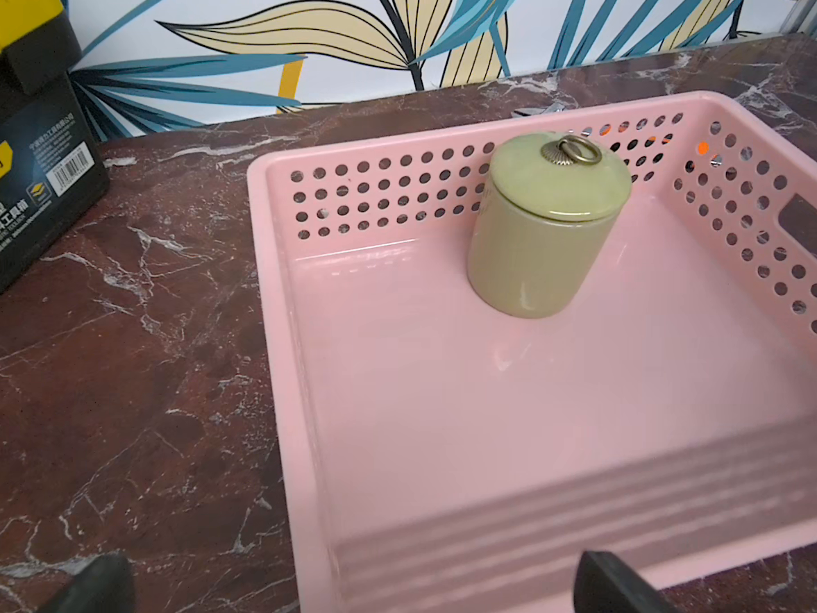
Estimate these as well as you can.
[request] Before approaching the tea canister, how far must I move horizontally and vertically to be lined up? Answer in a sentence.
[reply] Before approaching the tea canister, the arm must first move 11.3 centimeters right and 2.7 centimeters up.
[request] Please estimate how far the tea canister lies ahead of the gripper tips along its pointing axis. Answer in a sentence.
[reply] The approach-axis offset between the TCP and the tea canister is 19.3 centimeters.
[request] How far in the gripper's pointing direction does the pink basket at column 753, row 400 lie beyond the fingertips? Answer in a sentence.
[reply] Moving straight along its axis, the tool tip reaches the level of the pink basket after 16.4 centimeters.
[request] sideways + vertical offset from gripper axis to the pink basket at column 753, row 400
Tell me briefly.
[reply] Move the gripper 24.2 centimeters right and 8.5 centimeters down.
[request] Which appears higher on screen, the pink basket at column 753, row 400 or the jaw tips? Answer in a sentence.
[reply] In the photo, the pink basket at column 753, row 400 appears higher than the jaw tips.
